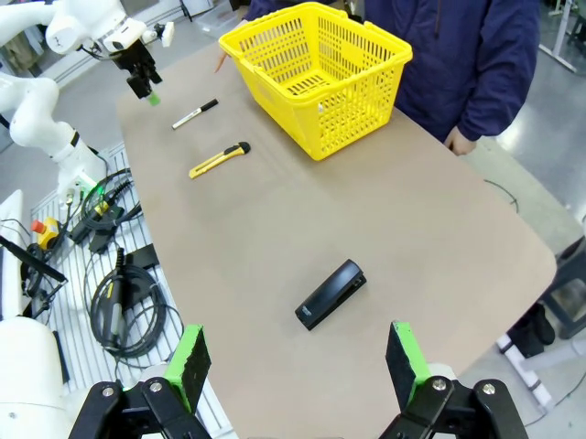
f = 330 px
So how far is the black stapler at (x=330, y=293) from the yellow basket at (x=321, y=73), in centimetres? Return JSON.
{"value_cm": 58.6}

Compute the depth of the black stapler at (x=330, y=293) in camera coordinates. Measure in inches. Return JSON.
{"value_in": 18.1}

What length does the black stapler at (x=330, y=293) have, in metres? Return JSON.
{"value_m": 0.113}

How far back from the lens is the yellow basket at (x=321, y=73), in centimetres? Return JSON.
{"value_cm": 78.6}

